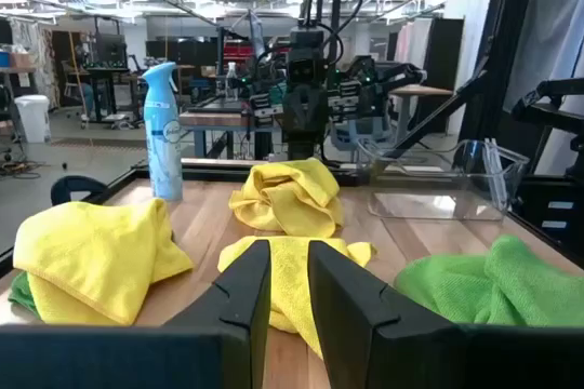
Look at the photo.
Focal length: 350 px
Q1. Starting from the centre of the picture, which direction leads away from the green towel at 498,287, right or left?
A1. left

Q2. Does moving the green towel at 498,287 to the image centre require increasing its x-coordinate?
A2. no

